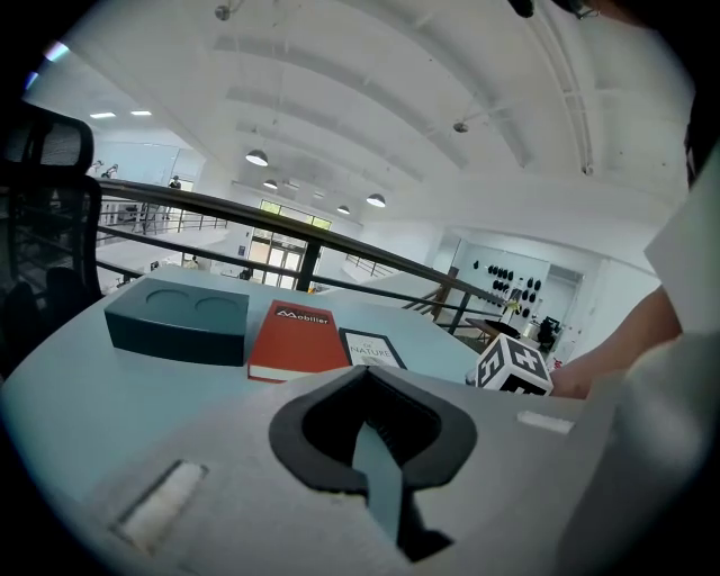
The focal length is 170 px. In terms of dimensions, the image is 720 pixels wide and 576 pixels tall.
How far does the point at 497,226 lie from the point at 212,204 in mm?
3937

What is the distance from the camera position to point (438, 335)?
26.85 inches

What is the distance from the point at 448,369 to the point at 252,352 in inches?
19.57

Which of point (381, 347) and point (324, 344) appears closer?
point (324, 344)

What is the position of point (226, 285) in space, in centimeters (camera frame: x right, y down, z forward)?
(-44.0, 0.7, 46.6)

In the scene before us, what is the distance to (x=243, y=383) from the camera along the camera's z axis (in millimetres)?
205

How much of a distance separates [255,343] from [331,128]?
15.771ft

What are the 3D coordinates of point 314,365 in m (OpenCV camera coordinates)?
(-0.081, 0.139, 0.265)

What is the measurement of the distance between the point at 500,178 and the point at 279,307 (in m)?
4.486

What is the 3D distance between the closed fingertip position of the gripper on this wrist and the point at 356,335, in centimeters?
36.2

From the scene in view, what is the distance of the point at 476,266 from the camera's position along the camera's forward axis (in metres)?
4.421

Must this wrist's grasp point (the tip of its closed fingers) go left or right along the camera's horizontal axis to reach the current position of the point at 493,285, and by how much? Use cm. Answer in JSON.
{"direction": "right", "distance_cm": 352.8}

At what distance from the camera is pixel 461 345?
0.654 metres

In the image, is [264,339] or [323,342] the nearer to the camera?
[264,339]

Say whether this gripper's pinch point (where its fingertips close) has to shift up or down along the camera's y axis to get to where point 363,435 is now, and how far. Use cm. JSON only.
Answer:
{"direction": "down", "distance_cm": 16.4}

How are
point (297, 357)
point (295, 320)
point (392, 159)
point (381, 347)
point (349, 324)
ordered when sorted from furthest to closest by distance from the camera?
point (392, 159), point (349, 324), point (381, 347), point (295, 320), point (297, 357)

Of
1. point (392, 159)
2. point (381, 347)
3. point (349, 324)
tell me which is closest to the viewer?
point (381, 347)

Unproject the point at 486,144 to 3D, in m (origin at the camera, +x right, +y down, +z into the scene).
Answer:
(2.319, -2.588, 2.188)

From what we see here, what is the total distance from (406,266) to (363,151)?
169.65 inches

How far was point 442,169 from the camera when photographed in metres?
3.503

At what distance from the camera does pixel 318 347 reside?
317 millimetres

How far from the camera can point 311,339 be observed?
1.082 ft

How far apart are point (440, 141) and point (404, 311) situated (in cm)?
381.4

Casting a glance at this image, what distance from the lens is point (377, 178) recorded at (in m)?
4.775

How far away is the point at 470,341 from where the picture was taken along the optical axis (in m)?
1.084

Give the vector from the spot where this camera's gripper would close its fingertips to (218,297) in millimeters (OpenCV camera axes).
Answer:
(-290, -25, 166)
